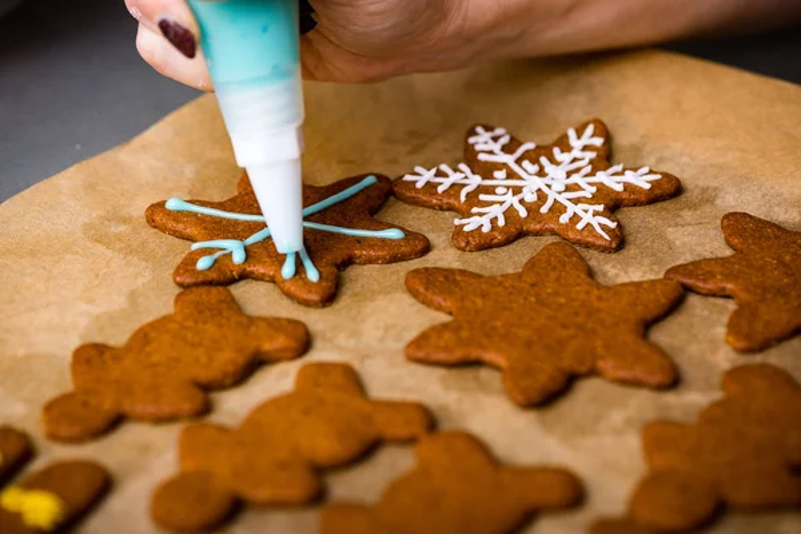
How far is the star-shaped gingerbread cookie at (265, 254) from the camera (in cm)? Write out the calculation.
Opposite edges: (165, 233), (421, 233)
Actual size ≈ 7.4 cm
Size in pixels = 421 - 165 = 256 px
Focal length ≈ 1780 px
Distance = focal length × actual size / size in pixels = 1780 × 7.4 / 256 = 51.5 cm
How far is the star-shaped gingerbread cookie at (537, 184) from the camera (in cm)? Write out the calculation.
Opposite edges: (392, 184), (680, 184)
Actual size ≈ 8.7 cm
Size in pixels = 680 - 392 = 288 px
Distance = focal length × actual size / size in pixels = 1780 × 8.7 / 288 = 53.8 cm
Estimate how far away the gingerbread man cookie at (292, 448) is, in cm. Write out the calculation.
Opposite edges: (161, 527), (403, 401)
Actual size ≈ 6.8 cm
Size in pixels = √((403 - 161)² + (527 - 401)²) = 273 px
Distance = focal length × actual size / size in pixels = 1780 × 6.8 / 273 = 44.3 cm
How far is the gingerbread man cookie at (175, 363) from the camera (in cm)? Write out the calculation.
Opposite edges: (57, 441), (288, 318)
Actual size ≈ 6.9 cm
Size in pixels = √((288 - 57)² + (441 - 318)²) = 262 px
Distance = focal length × actual size / size in pixels = 1780 × 6.9 / 262 = 46.9 cm
